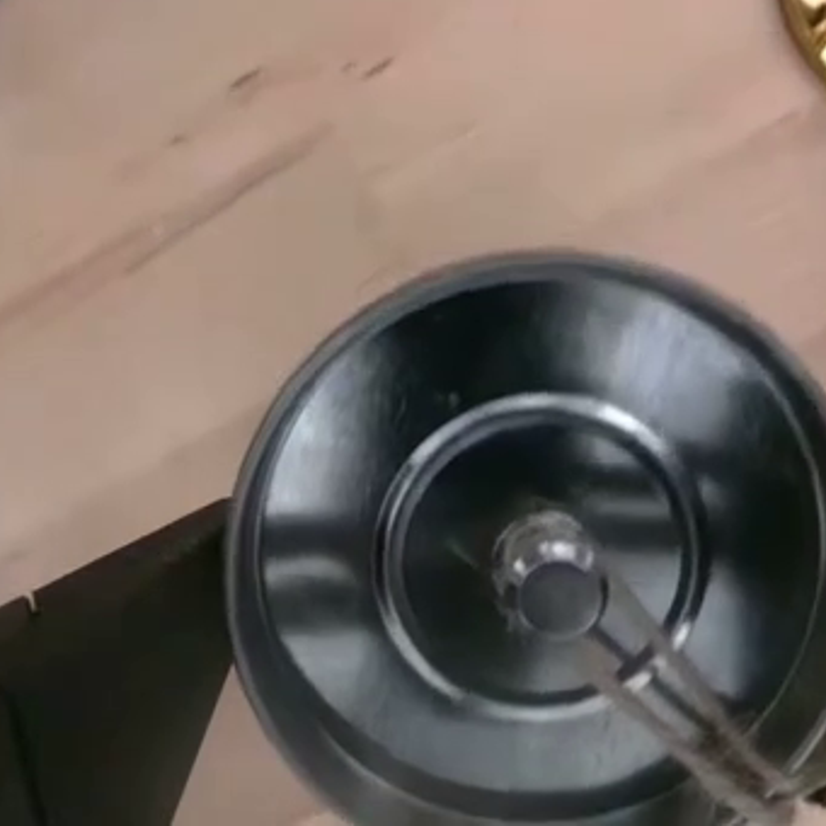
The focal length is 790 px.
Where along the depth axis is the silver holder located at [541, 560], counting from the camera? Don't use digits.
eight centimetres
